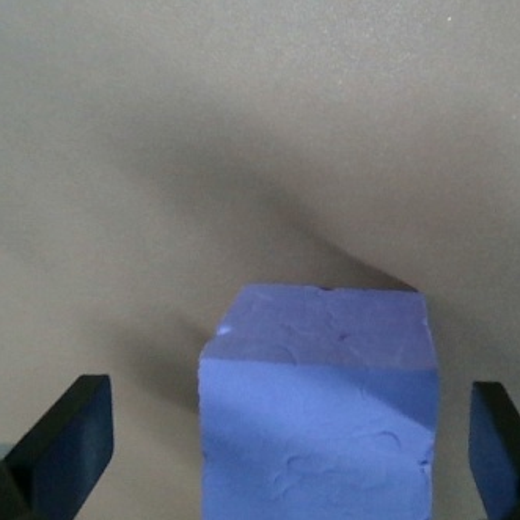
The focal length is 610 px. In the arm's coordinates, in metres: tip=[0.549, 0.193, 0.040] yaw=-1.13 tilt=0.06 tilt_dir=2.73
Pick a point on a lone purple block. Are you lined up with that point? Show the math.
Lone purple block: pixel (321, 428)
Going straight down, the gripper lands at: (292, 411)
Error right in the image ≈ 0.008 m
Error up in the image ≈ 0.001 m
Image right, in the arm's axes = (cos(yaw), sin(yaw)) = (cos(-1.13), sin(-1.13)) = (0.427, -0.904)
Image up, in the arm's axes = (-sin(yaw), cos(yaw)) = (0.904, 0.427)
Move = error right × image right + error up × image up = 0.008 × (0.427, -0.904) + 0.001 × (0.904, 0.427) = (0.004, -0.007) m
New position = tip + move = (0.549, 0.193) + (0.004, -0.007) = (0.553, 0.186) m
Length of the move = √(0.004² + (-0.007)²) = 0.008 m
Lined up (within 0.02 m)? 0.008 < 0.02, so yes
